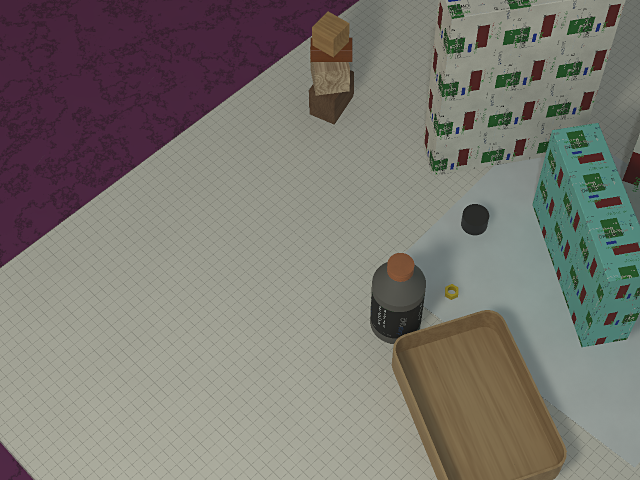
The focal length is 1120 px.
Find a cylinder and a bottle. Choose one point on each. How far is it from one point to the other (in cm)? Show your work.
Cylinder: at (475, 219), depth ≈ 140.8 cm
Bottle: at (397, 298), depth ≈ 125.7 cm
Gap across the image ≈ 14.2 cm
Depth gap = 140.8 − 125.7 = 15.1 cm
Distance = √(gap across the image² + depth gap²) = √(14.2² + 15.1²) = 20.7 cm
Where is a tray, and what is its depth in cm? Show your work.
Location: (476, 402)
Opposite edges: (418, 432), (535, 384)
Span in pixels = √((535 − 418)² + (432 − 384)²) = 126 px
Physical span ≈ 14.6 cm
Depth = focal length × physical span / span in pixels = 1120 × 14.6 / 126 = 129.8 cm
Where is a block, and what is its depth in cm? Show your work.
Location: (330, 34)
Opposite edges: (317, 47), (344, 20)
Span in pixels = √((344 − 317)² + (47 − 20)²) = 38 px
Physical span ≈ 4.9 cm
Depth = focal length × physical span / span in pixels = 1120 × 4.9 / 38 = 144.4 cm
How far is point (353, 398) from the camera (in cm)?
130.4
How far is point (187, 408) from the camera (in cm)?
130.0
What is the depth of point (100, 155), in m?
2.282
